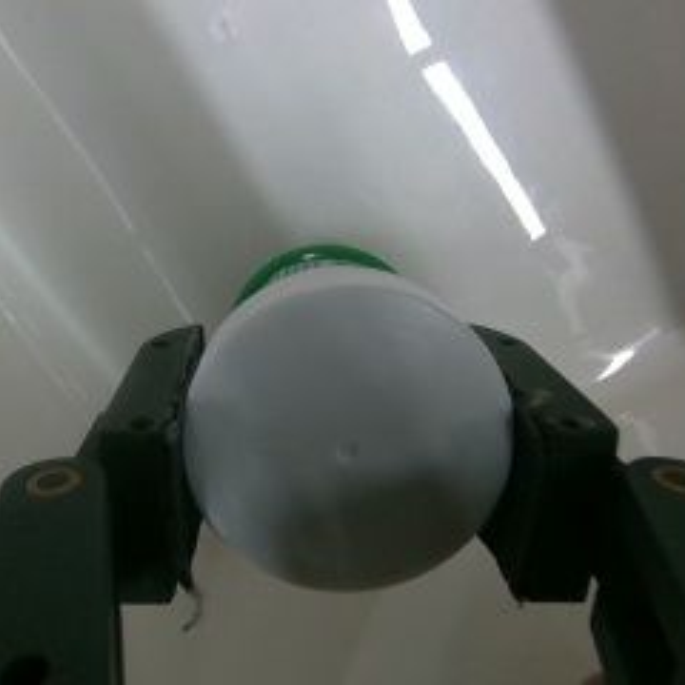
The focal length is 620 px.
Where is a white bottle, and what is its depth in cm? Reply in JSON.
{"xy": [349, 418], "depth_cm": 7.7}
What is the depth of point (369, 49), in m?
0.120
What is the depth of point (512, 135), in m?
0.124
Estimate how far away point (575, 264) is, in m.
0.133
